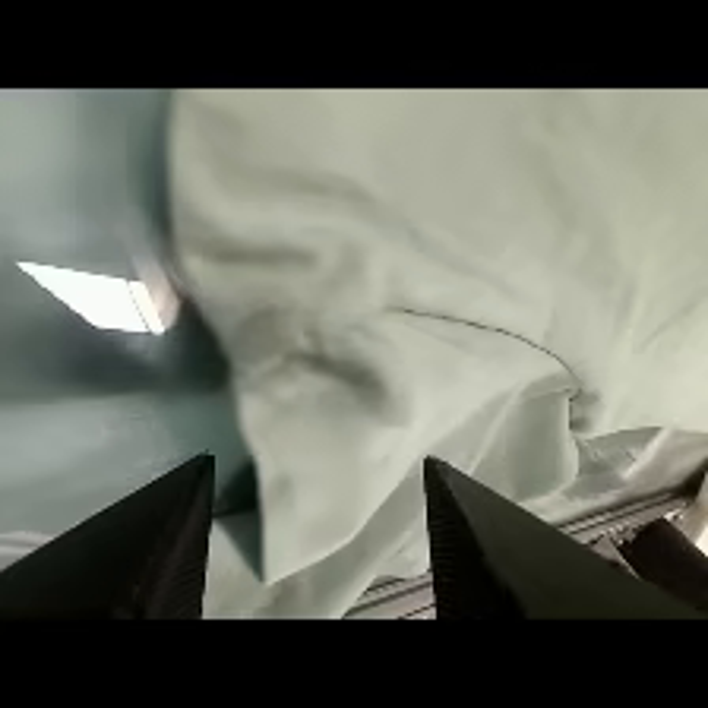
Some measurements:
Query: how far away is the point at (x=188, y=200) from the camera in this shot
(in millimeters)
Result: About 137 millimeters.
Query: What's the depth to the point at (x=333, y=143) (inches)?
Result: About 6 inches.
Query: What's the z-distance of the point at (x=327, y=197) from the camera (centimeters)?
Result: About 16 centimeters.
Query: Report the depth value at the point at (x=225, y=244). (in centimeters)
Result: About 15 centimeters.
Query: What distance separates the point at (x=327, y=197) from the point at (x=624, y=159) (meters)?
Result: About 0.11 meters.
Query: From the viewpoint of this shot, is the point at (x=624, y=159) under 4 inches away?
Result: Nope.
